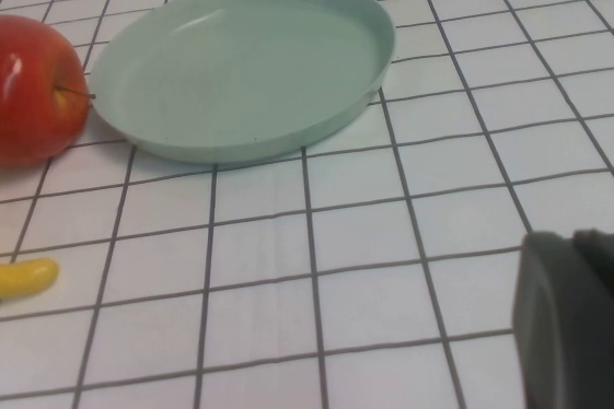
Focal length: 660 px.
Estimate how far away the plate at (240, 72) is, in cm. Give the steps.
Physical size ≈ 18.5 cm
Opposite edges: (95, 101), (394, 42)
Size in pixels = √((394 - 95)² + (101 - 42)²) = 305 px
Depth = focal length × physical size / size in pixels = 660 × 18.5 / 305 = 40.0 cm
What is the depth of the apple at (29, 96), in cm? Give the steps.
Physical size ≈ 8.0 cm
Opposite edges: (29, 19), (29, 164)
Size in pixels = 164 - 19 = 145 px
Depth = focal length × physical size / size in pixels = 660 × 8.0 / 145 = 36.4 cm
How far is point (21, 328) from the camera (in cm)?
30.3
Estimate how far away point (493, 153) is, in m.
0.350
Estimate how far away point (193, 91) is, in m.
0.417
